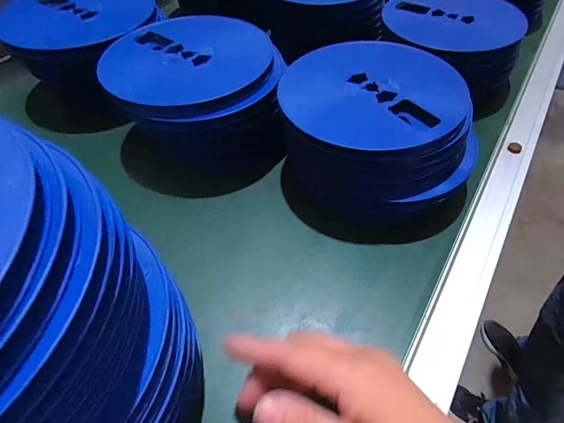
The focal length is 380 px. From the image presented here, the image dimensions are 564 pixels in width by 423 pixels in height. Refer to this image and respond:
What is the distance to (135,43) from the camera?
41.9cm

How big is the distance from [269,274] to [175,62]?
23.7cm

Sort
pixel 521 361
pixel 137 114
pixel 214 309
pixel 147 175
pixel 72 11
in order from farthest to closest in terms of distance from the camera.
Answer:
pixel 521 361
pixel 72 11
pixel 147 175
pixel 137 114
pixel 214 309

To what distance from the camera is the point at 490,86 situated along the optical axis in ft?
1.505

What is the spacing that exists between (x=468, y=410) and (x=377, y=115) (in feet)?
4.017

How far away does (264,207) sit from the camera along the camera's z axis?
38.6cm

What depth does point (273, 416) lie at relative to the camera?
0.180m

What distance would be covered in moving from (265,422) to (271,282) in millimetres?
154

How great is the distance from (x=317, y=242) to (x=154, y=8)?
1.188ft

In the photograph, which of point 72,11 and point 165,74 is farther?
point 72,11

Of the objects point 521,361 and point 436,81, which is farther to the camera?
point 521,361

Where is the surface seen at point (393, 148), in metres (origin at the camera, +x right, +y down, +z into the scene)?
(0.093, -0.052, 0.304)

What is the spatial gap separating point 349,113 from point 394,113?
41 millimetres

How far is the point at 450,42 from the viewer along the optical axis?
43.6cm

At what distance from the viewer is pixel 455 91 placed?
1.080ft

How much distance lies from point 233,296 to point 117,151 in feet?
0.771

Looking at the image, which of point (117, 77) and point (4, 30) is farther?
point (4, 30)

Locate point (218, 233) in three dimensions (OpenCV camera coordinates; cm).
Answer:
(-6.0, 2.1, 36.9)

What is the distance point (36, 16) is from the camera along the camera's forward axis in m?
0.466

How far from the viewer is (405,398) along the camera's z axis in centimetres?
17.4

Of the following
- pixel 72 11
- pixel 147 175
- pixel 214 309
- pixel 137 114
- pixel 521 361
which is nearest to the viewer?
pixel 214 309

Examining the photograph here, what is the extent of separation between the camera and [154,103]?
0.363 metres

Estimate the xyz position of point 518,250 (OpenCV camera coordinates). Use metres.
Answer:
(1.023, 0.169, 1.535)
